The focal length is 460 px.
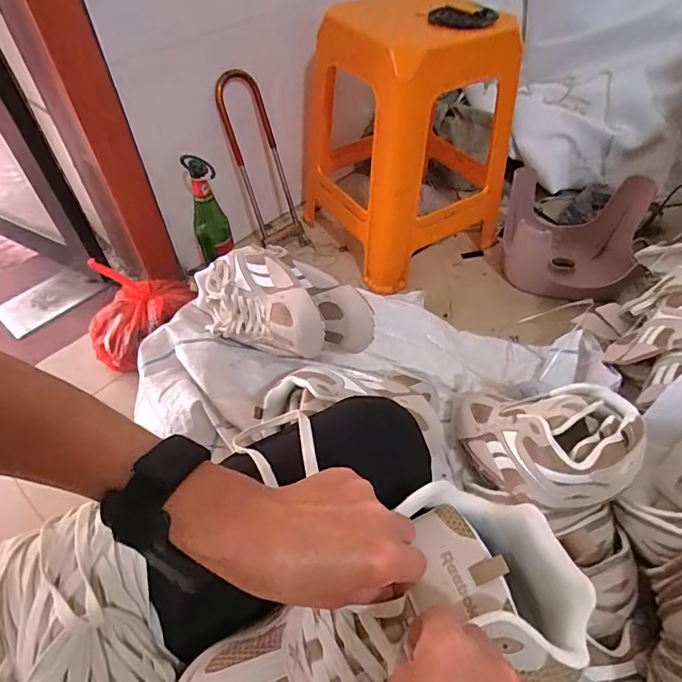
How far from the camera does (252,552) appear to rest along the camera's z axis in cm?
22.2

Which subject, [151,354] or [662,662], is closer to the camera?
[662,662]

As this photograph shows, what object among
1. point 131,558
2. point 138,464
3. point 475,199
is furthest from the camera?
point 475,199

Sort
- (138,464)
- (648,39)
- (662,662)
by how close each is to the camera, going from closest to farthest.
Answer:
(138,464) < (662,662) < (648,39)

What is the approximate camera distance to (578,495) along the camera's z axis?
52.1 centimetres

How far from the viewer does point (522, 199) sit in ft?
3.417

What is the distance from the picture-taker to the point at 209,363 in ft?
2.251

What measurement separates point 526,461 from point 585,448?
0.226 feet

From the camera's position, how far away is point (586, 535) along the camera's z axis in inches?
21.95

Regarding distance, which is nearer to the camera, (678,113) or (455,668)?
(455,668)

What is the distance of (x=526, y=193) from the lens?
103.4cm

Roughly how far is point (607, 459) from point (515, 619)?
1.011ft

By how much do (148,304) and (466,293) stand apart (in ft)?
2.147

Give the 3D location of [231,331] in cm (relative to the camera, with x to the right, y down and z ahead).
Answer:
(-17.2, -1.5, 71.4)

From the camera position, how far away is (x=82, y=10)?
59.1 cm

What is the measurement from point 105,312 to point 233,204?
1.264ft

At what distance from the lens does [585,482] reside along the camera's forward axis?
1.677ft

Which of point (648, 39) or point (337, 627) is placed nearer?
point (337, 627)

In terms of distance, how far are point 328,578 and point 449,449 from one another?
0.556m

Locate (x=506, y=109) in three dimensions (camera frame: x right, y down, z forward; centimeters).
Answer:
(32.4, -45.3, 88.6)

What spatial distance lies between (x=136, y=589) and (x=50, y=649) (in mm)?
51

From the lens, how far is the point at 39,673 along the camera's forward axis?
0.849ft

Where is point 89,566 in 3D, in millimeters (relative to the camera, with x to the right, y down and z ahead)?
(-163, 146, 297)
